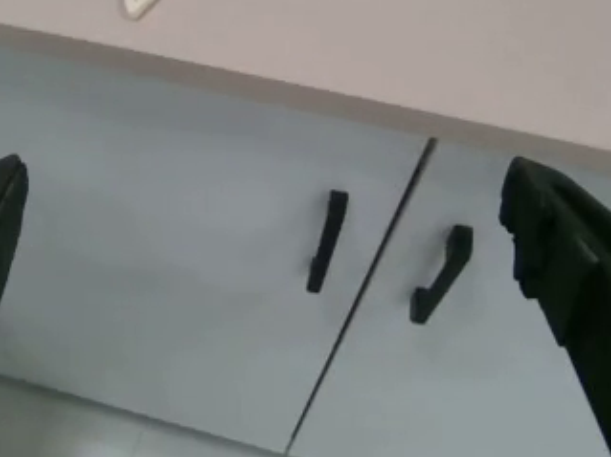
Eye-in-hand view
Operator: what depth is the point at (357, 274) at
Answer in a sentence.
Robot: It's 45.9 cm away.
Operator: Give me the depth of the point at (389, 217). Tell me briefly.
Robot: 39.9 cm or so.
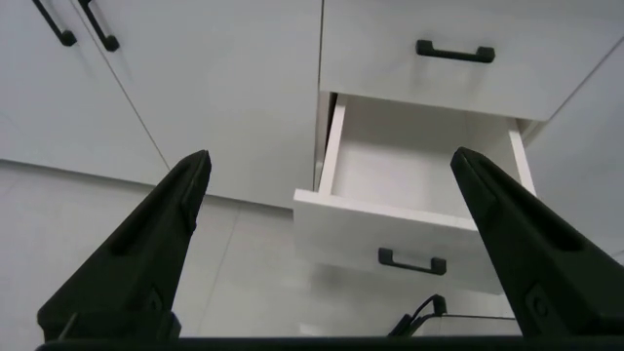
Operator: what depth is the drawer at (419, 185) at
Answer in a sentence.
Robot: It's 59.0 cm away.
Operator: Give me the depth of the point at (381, 124). Tell me briefly.
Robot: 68.2 cm or so.
